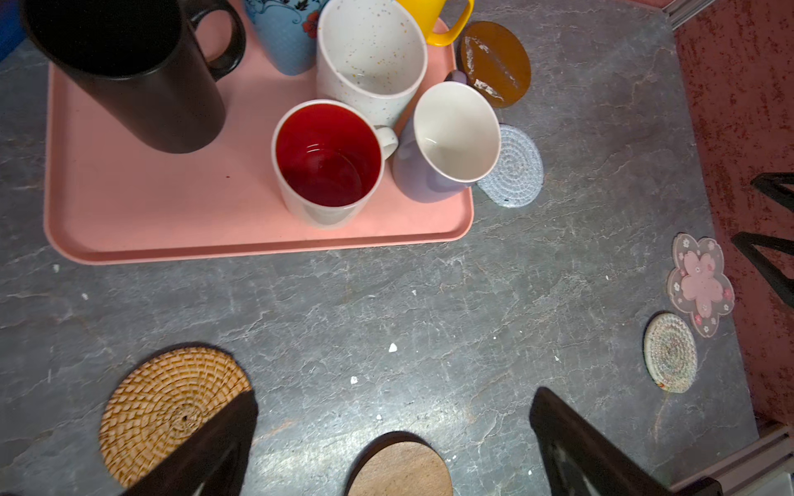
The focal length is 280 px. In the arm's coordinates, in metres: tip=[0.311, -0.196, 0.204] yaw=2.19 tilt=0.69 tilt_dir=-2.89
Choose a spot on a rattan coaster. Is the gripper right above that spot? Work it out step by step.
Rattan coaster: pixel (178, 389)
Where the gripper would land: (334, 334)
Gap right in the picture ~ -0.127 m
Gap up in the picture ~ -0.036 m
Picture right, in the arm's axes = (cos(yaw), sin(yaw)) = (cos(2.19), sin(2.19)) = (-0.580, 0.814)
Picture up, in the arm's axes = (-sin(yaw), cos(yaw)) = (-0.814, -0.580)
Move = gap right * picture right + gap up * picture up = -0.127 * (-0.580, 0.814) + (-0.036) * (-0.814, -0.580) = (0.103, -0.082) m
Target = tip + move = (0.311, -0.196) + (0.103, -0.082) = (0.414, -0.278) m
Distance to move = sqrt(0.103**2 + (-0.082)**2) = 0.132 m
Lined up (within 0.02 m)? 0.132 >= 0.02, so no
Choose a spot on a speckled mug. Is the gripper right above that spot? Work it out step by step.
Speckled mug: pixel (370, 38)
Where the gripper would land: (334, 334)
Gap right in the picture ~ 0.019 m
Gap up in the picture ~ 0.259 m
Picture right, in the arm's axes = (cos(yaw), sin(yaw)) = (cos(2.19), sin(2.19)) = (-0.580, 0.814)
Picture up, in the arm's axes = (-sin(yaw), cos(yaw)) = (-0.814, -0.580)
Move = gap right * picture right + gap up * picture up = 0.019 * (-0.580, 0.814) + 0.259 * (-0.814, -0.580) = (-0.222, -0.135) m
Target = tip + move = (0.311, -0.196) + (-0.222, -0.135) = (0.089, -0.331) m
Distance to move = sqrt((-0.222)**2 + (-0.135)**2) = 0.260 m
Lined up (within 0.02 m)? 0.260 >= 0.02, so no
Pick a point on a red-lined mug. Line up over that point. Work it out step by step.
Red-lined mug: pixel (329, 150)
Where the gripper would land: (334, 334)
Gap right in the picture ~ -0.013 m
Gap up in the picture ~ 0.174 m
Picture right, in the arm's axes = (cos(yaw), sin(yaw)) = (cos(2.19), sin(2.19)) = (-0.580, 0.814)
Picture up, in the arm's axes = (-sin(yaw), cos(yaw)) = (-0.814, -0.580)
Move = gap right * picture right + gap up * picture up = -0.013 * (-0.580, 0.814) + 0.174 * (-0.814, -0.580) = (-0.134, -0.112) m
Target = tip + move = (0.311, -0.196) + (-0.134, -0.112) = (0.177, -0.308) m
Distance to move = sqrt((-0.134)**2 + (-0.112)**2) = 0.175 m
Already lined up (within 0.02 m)? 0.175 >= 0.02, so no
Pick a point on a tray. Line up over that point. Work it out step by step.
Tray: pixel (136, 203)
Where the gripper would land: (334, 334)
Gap right in the picture ~ -0.173 m
Gap up in the picture ~ 0.109 m
Picture right, in the arm's axes = (cos(yaw), sin(yaw)) = (cos(2.19), sin(2.19)) = (-0.580, 0.814)
Picture up, in the arm's axes = (-sin(yaw), cos(yaw)) = (-0.814, -0.580)
Move = gap right * picture right + gap up * picture up = -0.173 * (-0.580, 0.814) + 0.109 * (-0.814, -0.580) = (0.012, -0.204) m
Target = tip + move = (0.311, -0.196) + (0.012, -0.204) = (0.323, -0.400) m
Distance to move = sqrt(0.012**2 + (-0.204)**2) = 0.204 m
Already lined up (within 0.02 m)? 0.204 >= 0.02, so no
